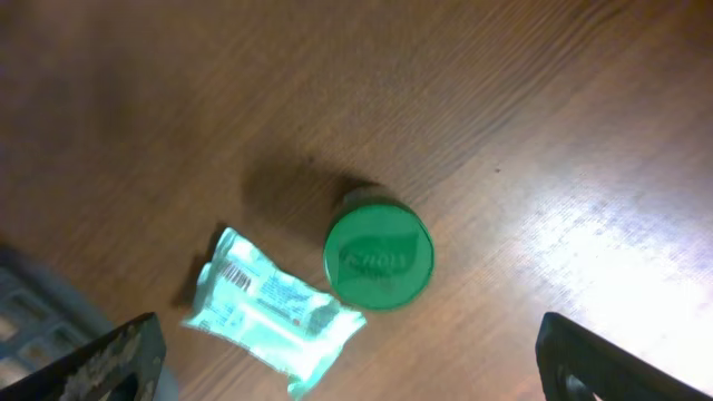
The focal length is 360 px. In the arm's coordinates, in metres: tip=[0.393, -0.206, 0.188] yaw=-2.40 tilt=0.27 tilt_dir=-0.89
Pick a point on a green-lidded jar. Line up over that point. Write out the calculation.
Green-lidded jar: pixel (380, 255)
Spot straight below the gripper: (350, 230)
Gap right in the picture ~ 0.017 m
Gap up in the picture ~ -0.016 m
Picture right, in the arm's axes = (cos(yaw), sin(yaw)) = (cos(-2.40), sin(-2.40)) = (-0.737, -0.675)
Picture up, in the arm's axes = (-sin(yaw), cos(yaw)) = (0.675, -0.737)
Move = gap right * picture right + gap up * picture up = 0.017 * (-0.737, -0.675) + (-0.016) * (0.675, -0.737) = (-0.023, 0.000) m
Target = tip + move = (0.393, -0.206) + (-0.023, 0.000) = (0.370, -0.206) m
Distance to move = sqrt((-0.023)**2 + 0.000**2) = 0.023 m
Lined up already (within 0.02 m)? 0.023 >= 0.02, so no
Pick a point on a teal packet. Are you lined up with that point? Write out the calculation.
Teal packet: pixel (259, 307)
Spot straight below the gripper: (350, 230)
Gap right in the picture ~ -0.068 m
Gap up in the picture ~ -0.074 m
Picture right, in the arm's axes = (cos(yaw), sin(yaw)) = (cos(-2.40), sin(-2.40)) = (-0.737, -0.675)
Picture up, in the arm's axes = (-sin(yaw), cos(yaw)) = (0.675, -0.737)
Move = gap right * picture right + gap up * picture up = -0.068 * (-0.737, -0.675) + (-0.074) * (0.675, -0.737) = (0.000, 0.100) m
Target = tip + move = (0.393, -0.206) + (0.000, 0.100) = (0.393, -0.106) m
Distance to move = sqrt(0.000**2 + 0.100**2) = 0.100 m
Lined up (within 0.02 m)? 0.100 >= 0.02, so no
